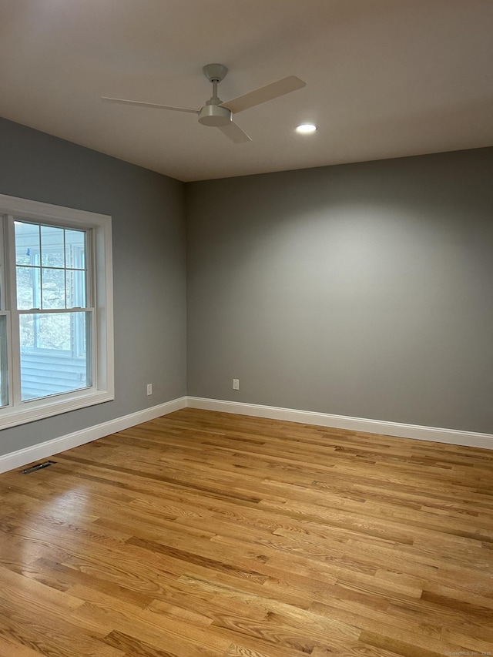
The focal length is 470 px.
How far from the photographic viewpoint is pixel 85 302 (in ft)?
14.1

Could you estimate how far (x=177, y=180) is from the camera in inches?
209

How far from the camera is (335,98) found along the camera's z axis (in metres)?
3.02

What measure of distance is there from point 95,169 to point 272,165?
1.69m

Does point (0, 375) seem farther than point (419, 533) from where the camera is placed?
Yes

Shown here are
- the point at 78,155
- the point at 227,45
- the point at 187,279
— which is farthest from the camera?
the point at 187,279

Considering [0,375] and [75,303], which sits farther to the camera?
[75,303]

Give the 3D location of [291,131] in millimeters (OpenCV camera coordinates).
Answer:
(349, -1527, 3623)

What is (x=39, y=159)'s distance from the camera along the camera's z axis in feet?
12.0

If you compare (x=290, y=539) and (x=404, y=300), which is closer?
(x=290, y=539)

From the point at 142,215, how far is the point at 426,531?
3766 millimetres

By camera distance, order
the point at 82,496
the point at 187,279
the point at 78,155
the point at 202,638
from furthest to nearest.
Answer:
the point at 187,279 → the point at 78,155 → the point at 82,496 → the point at 202,638

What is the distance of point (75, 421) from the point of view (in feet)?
13.5

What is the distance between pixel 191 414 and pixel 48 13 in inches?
157

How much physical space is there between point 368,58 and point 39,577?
10.2 feet

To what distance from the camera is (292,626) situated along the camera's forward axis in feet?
6.28

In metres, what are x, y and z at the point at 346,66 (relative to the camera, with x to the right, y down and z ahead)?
(0.55, -1.45, 2.58)

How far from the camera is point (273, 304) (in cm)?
504

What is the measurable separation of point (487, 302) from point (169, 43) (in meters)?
3.30

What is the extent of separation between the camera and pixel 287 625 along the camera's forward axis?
6.31 feet

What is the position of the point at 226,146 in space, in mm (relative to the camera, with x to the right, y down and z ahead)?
(-174, -1550, 3990)

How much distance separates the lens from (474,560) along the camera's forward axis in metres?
2.40

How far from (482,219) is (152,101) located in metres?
2.93
